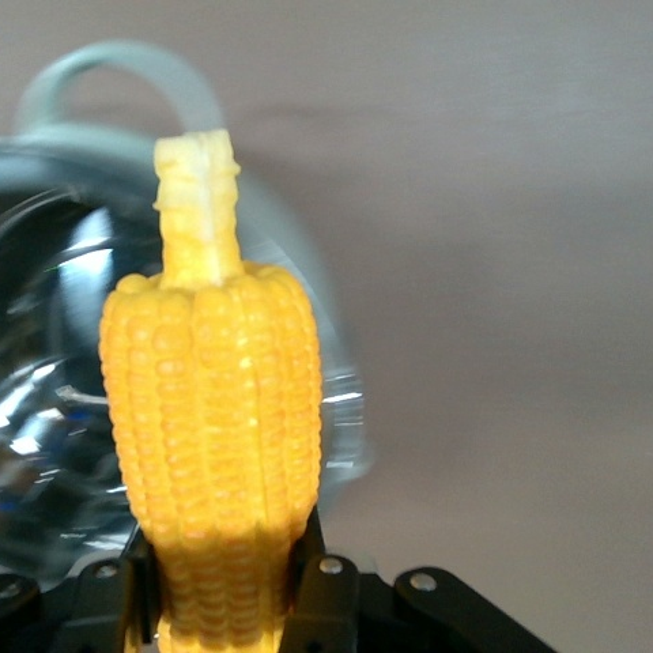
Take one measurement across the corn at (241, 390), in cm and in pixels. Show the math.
Real size ≈ 4.9 cm
Edge pixels: (110, 411), (320, 379)
Apparent size = √((320 - 110)² + (411 - 379)²) = 212 px
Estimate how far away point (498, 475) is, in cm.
37.0
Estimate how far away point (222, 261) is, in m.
0.120
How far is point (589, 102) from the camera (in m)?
0.288
